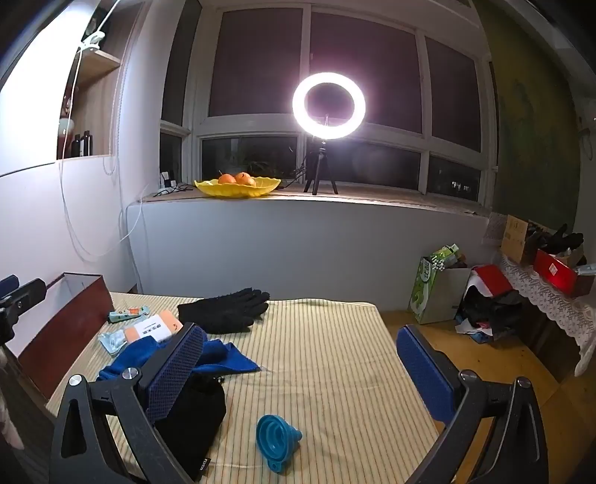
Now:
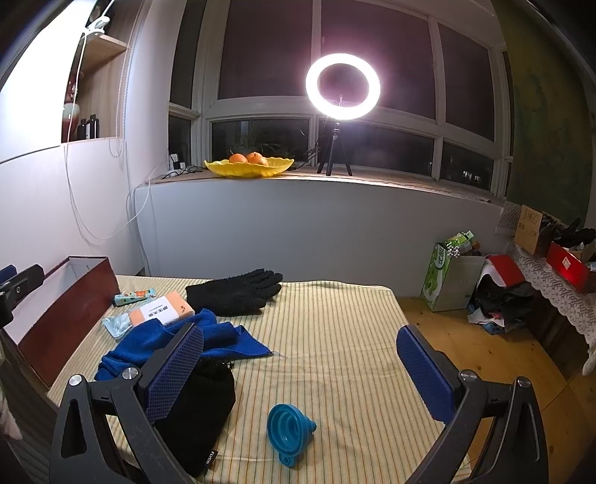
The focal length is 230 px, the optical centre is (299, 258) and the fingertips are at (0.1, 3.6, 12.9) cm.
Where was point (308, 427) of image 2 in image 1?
[293, 436]
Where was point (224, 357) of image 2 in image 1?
[215, 372]
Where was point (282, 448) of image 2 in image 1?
[270, 455]
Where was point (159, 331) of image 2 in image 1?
[154, 348]
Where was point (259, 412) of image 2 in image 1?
[248, 422]
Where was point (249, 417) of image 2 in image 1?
[239, 427]
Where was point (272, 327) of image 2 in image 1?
[260, 344]
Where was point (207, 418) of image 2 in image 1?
[200, 428]
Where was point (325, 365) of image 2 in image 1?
[310, 379]
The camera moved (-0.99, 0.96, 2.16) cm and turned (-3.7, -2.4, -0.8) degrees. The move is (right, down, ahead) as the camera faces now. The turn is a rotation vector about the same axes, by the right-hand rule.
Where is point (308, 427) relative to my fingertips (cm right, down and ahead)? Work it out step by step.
Match in image 1: (293, 436)
Lens distortion: too large to triangulate
Estimated depth ≈ 18.8 cm
Right of the camera ≈ 0.9 cm
Down from the camera ≈ 17.2 cm
From the fingertips = (right, down, depth) − fingertips = (0.9, 17.2, 18.8) − (0.1, 3.6, 12.9) = (0.8, 13.6, 5.9) cm
Between the fingers? no
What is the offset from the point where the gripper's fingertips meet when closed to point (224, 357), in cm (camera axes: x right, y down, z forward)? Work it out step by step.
Match in image 1: (215, 372)
Lens distortion: too large to triangulate
Estimated depth ≈ 30.1 cm
Right of the camera ≈ -10.9 cm
Down from the camera ≈ 14.5 cm
From the fingertips = (right, down, depth) − fingertips = (-10.9, 14.5, 30.1) − (0.1, 3.6, 12.9) = (-11.0, 10.9, 17.2) cm
Between the fingers? no
